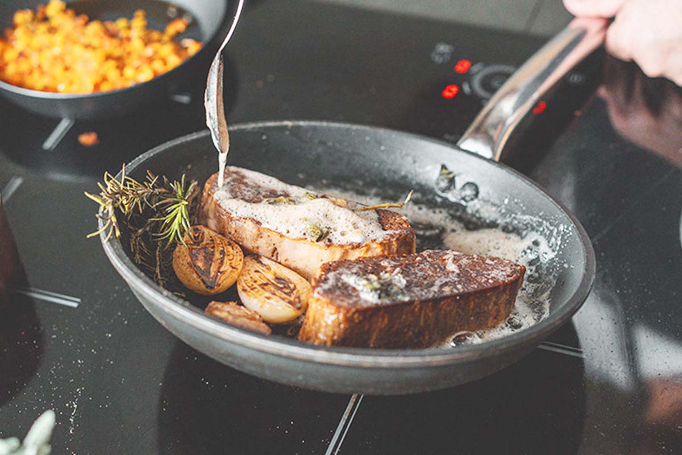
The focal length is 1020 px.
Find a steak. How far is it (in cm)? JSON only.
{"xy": [409, 300], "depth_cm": 55.2}
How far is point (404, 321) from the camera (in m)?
0.55
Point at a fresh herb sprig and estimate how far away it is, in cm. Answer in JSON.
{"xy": [146, 216], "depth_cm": 61.3}
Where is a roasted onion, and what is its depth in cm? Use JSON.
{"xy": [273, 290], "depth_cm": 58.0}
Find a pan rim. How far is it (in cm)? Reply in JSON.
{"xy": [350, 352], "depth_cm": 50.3}
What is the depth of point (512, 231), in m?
0.67
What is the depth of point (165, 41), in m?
0.86
